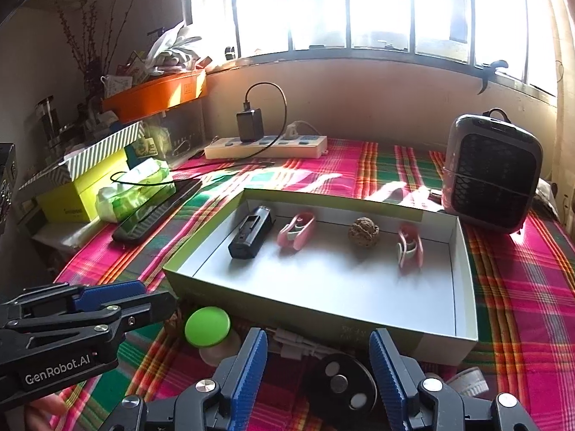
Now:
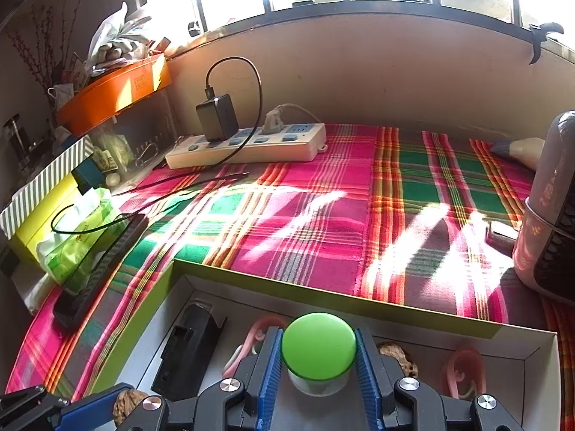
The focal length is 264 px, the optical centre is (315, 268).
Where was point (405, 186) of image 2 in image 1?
[378, 173]
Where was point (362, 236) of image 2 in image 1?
[351, 192]
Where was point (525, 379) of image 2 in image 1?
[450, 250]
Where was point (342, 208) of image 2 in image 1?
[339, 181]
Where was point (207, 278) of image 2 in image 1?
[264, 199]
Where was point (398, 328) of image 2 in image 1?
[372, 217]
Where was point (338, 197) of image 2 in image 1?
[336, 176]
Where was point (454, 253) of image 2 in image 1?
[405, 201]
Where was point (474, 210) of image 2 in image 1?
[422, 186]
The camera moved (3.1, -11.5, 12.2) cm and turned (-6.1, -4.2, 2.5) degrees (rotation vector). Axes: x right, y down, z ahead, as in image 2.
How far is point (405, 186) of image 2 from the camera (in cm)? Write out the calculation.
Match in image 1: (378, 173)
Lens distortion: too large to triangulate
Depth by eye: about 24.4 cm
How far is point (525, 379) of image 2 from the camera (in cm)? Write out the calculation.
Match in image 1: (450, 250)
Lens distortion: too large to triangulate
Depth by eye: about 10.6 cm
